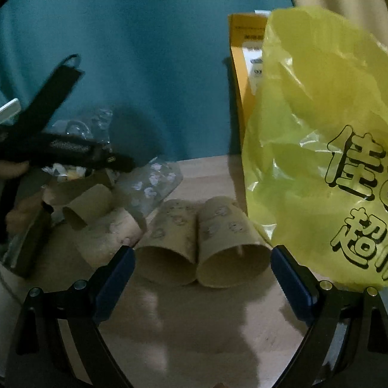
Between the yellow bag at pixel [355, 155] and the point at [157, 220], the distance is 21 cm.
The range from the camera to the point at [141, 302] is 18 cm.
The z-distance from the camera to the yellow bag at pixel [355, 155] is 11 cm.
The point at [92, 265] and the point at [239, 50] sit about 32 cm from each other.
